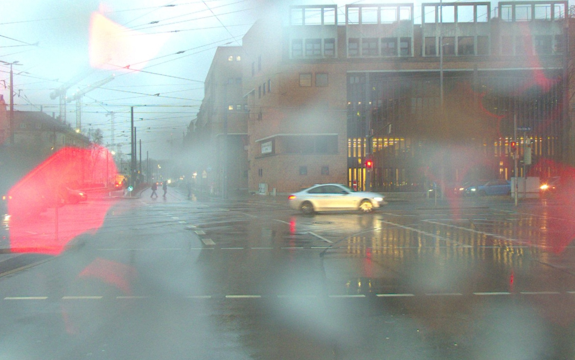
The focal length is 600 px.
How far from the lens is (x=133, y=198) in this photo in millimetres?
56747

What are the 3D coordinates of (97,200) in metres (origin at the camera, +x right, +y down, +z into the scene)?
(-17.74, 1.80, 55.80)

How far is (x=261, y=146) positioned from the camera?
76.9m

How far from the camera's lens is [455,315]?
1625 inches

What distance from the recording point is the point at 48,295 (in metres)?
7.80

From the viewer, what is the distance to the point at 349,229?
91.4 feet

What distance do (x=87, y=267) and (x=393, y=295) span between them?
5.56 metres

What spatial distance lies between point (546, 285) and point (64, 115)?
864 cm

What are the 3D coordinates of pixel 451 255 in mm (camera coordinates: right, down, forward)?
(11390, 4989, 41837)

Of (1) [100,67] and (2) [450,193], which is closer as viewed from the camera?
(1) [100,67]

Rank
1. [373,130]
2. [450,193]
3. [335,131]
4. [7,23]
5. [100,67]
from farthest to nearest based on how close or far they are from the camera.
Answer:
1. [335,131]
2. [373,130]
3. [450,193]
4. [100,67]
5. [7,23]

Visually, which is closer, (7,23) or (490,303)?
(490,303)

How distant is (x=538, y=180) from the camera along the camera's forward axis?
43768 mm

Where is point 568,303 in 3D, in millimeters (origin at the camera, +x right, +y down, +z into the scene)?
(3531, 1477, 7551)

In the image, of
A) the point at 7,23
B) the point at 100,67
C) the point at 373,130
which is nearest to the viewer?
the point at 7,23

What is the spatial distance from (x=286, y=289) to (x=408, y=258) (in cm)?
3536

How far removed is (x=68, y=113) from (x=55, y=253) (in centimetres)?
335

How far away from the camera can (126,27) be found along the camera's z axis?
11079 millimetres

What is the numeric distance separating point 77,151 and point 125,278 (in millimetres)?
2984

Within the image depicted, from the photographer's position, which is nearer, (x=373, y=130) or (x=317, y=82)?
(x=373, y=130)

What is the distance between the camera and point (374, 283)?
903 cm

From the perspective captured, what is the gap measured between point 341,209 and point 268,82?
45471 mm

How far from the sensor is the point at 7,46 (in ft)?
34.4
